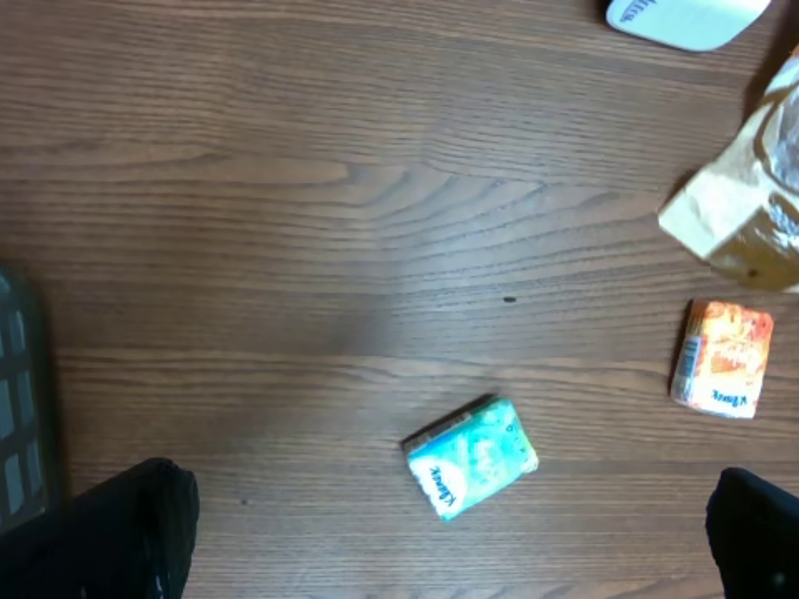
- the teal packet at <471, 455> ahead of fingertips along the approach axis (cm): 19.3
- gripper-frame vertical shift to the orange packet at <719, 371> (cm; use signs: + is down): 13.3
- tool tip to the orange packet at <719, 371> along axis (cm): 23.9
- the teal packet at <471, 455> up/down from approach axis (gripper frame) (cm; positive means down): 16.5
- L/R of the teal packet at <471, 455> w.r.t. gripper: right
